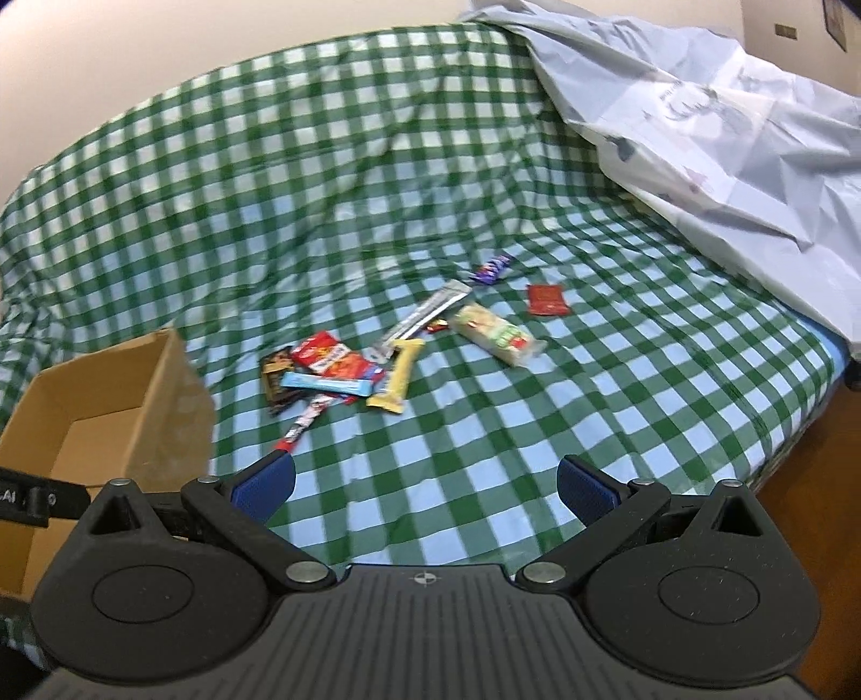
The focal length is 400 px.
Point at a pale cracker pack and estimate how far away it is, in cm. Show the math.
Pixel: (495, 334)
Edges: (485, 350), (504, 319)
Size in pixels = √((504 − 485)² + (350 − 319)²) = 36 px
Physical size ≈ 4.5 cm
Depth = focal length × physical size / size in pixels = 400 × 4.5 / 36 = 50.0 cm
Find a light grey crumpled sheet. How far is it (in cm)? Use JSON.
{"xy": [727, 135], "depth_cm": 56.2}
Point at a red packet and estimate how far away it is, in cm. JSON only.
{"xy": [548, 299], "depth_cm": 55.1}
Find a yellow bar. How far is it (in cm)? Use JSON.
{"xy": [401, 377], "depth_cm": 44.8}
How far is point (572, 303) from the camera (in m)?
0.542
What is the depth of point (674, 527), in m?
0.073
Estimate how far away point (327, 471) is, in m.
0.386
